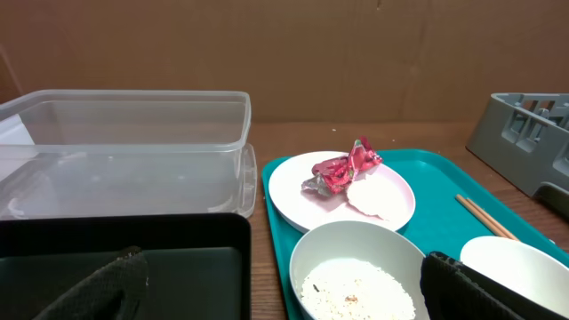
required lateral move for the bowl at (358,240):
Right
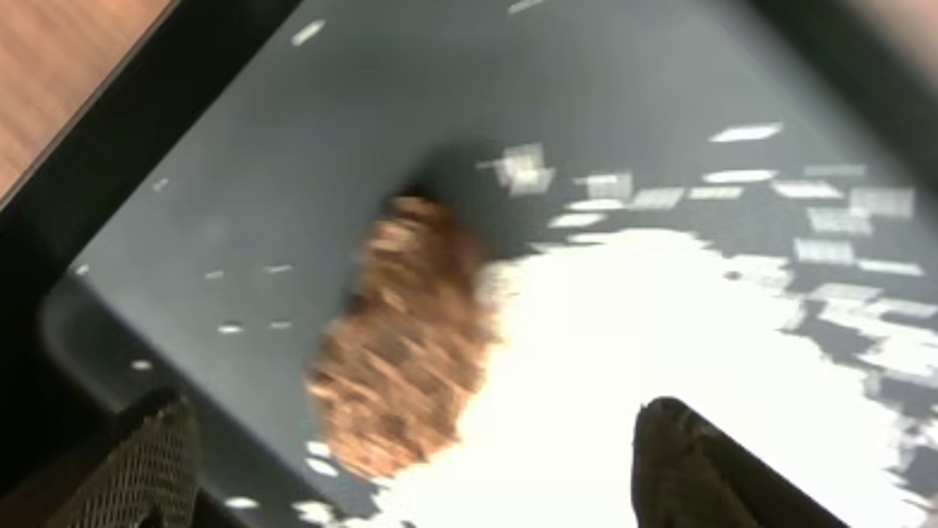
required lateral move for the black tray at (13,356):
Left
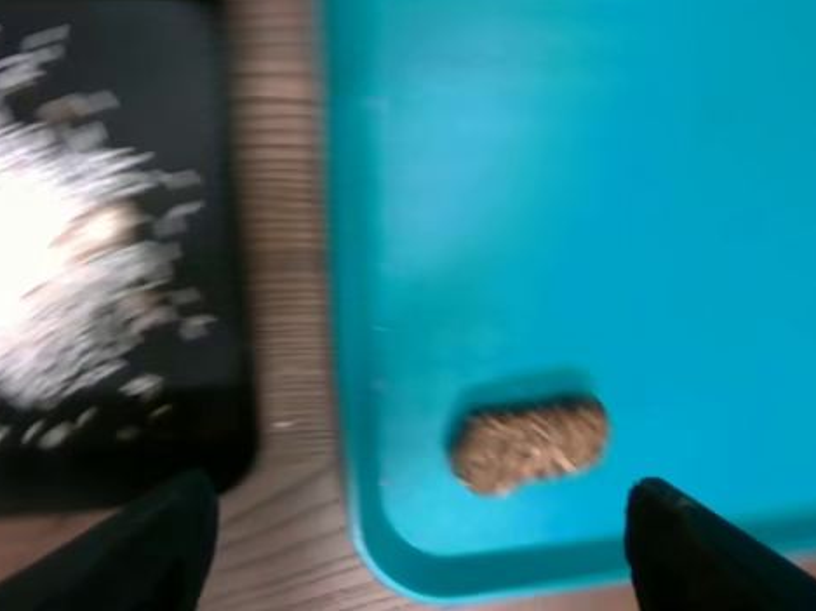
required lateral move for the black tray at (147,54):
Left
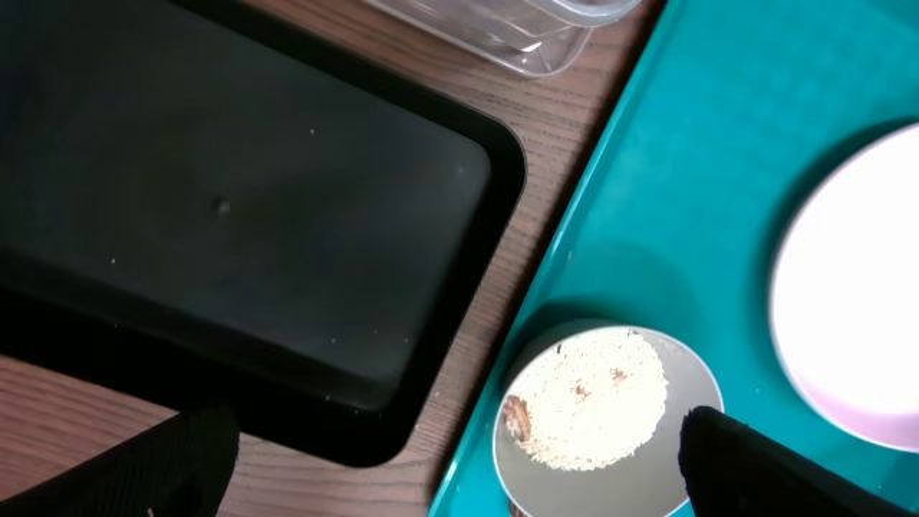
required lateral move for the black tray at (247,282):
Left
